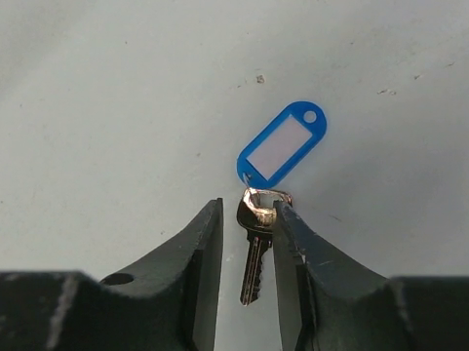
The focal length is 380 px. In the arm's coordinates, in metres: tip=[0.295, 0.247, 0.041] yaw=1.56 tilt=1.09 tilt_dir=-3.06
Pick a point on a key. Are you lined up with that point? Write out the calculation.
Key: pixel (255, 210)
Where the gripper would land if lowered straight down: (256, 213)
Offset right in the image ≈ 0.000 m
Offset up in the image ≈ 0.001 m
Image right, in the arm's axes = (cos(yaw), sin(yaw)) = (cos(1.56), sin(1.56)) = (0.011, 1.000)
Image up, in the arm's axes = (-sin(yaw), cos(yaw)) = (-1.000, 0.011)
Move = offset right × image right + offset up × image up = 0.000 × (0.011, 1.000) + 0.001 × (-1.000, 0.011) = (-0.001, 0.000) m
Goal = tip + move = (0.295, 0.247) + (-0.001, 0.000) = (0.294, 0.247) m
Length of the move = √((-0.001)² + 0.000²) = 0.001 m
Lined up (within 0.02 m)? 0.001 < 0.02, so yes
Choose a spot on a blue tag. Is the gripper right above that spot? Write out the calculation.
Blue tag: pixel (263, 163)
Where the gripper would land if lowered straight down: (256, 213)
Offset right in the image ≈ 0.004 m
Offset up in the image ≈ 0.023 m
Image right, in the arm's axes = (cos(yaw), sin(yaw)) = (cos(1.56), sin(1.56)) = (0.011, 1.000)
Image up, in the arm's axes = (-sin(yaw), cos(yaw)) = (-1.000, 0.011)
Move = offset right × image right + offset up × image up = 0.004 × (0.011, 1.000) + 0.023 × (-1.000, 0.011) = (-0.023, 0.004) m
Goal = tip + move = (0.295, 0.247) + (-0.023, 0.004) = (0.272, 0.251) m
Length of the move = √((-0.023)² + 0.004²) = 0.023 m
Lined up (within 0.02 m)? 0.023 ≥ 0.02, so no
